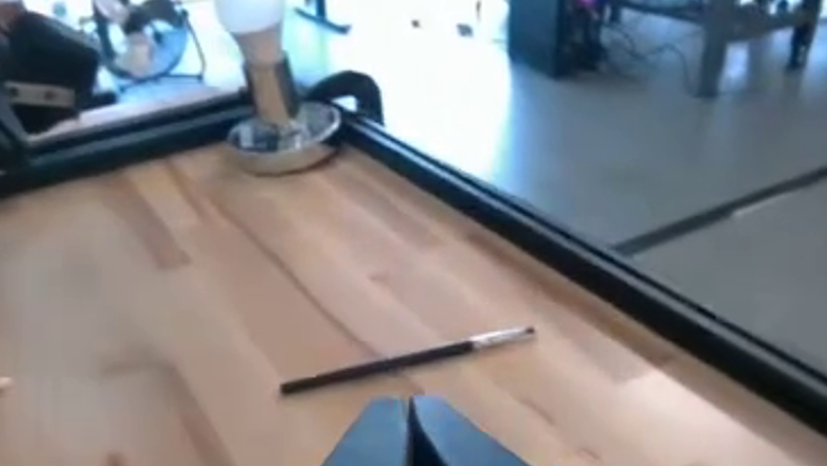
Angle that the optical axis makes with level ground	28°
